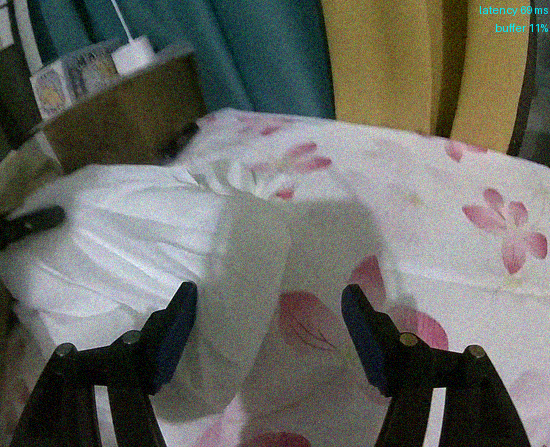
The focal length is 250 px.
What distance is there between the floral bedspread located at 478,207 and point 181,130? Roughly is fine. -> 41 cm
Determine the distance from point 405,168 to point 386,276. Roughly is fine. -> 14 cm
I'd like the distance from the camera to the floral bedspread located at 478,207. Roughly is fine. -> 18 cm
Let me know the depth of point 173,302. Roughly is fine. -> 9 cm
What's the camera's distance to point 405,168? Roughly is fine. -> 23 cm
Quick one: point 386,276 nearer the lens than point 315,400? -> no
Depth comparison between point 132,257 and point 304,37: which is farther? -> point 304,37
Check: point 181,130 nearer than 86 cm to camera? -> yes
